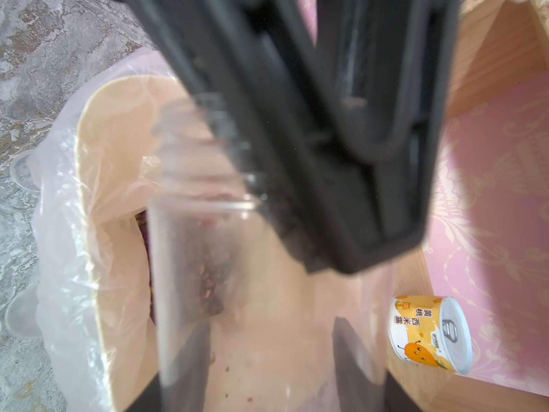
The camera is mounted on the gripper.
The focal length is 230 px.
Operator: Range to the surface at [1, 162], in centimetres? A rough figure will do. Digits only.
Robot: 28
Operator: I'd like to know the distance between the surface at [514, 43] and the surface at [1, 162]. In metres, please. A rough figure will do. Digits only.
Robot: 0.61
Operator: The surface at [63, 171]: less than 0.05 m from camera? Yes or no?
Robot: No.
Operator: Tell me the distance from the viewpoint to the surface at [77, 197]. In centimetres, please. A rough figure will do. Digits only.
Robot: 10
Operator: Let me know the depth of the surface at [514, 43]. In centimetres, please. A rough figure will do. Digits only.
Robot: 25
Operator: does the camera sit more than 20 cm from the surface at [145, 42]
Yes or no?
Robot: Yes.
